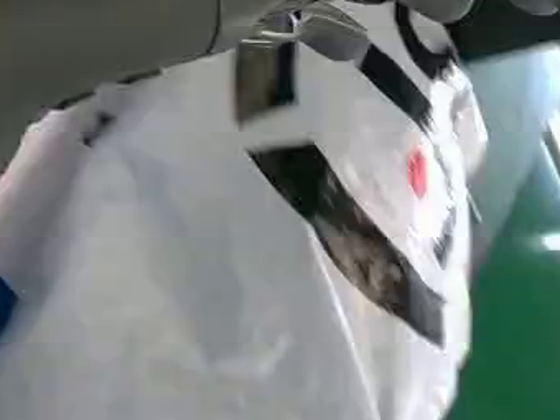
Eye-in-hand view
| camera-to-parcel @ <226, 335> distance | 23 centimetres |
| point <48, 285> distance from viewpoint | 23 centimetres |
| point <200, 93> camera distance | 25 centimetres |
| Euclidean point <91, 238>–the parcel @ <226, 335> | 5 centimetres |
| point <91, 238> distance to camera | 23 centimetres |
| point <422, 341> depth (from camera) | 26 centimetres |
